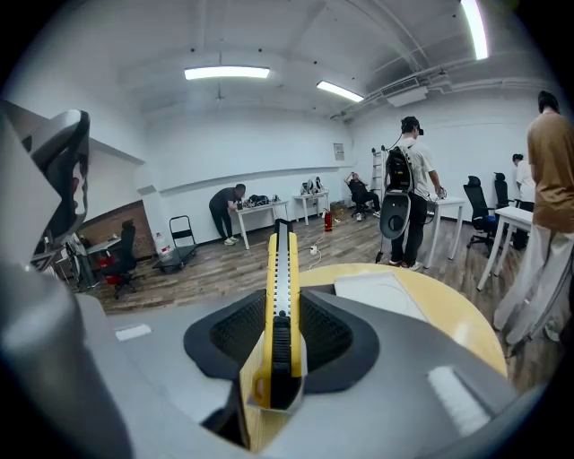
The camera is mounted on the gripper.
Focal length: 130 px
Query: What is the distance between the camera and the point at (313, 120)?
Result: 2.94 m
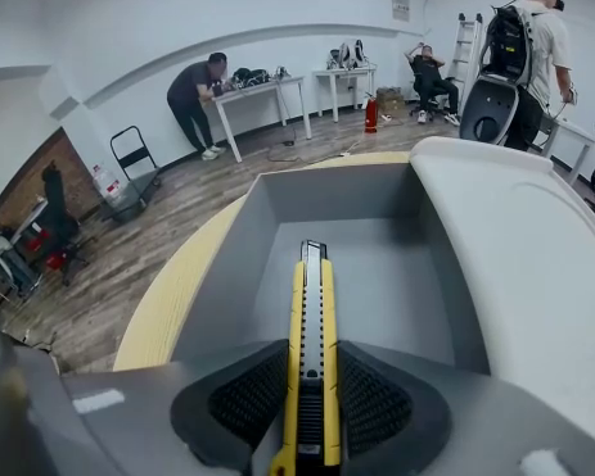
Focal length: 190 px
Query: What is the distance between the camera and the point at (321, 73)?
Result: 2.11 m
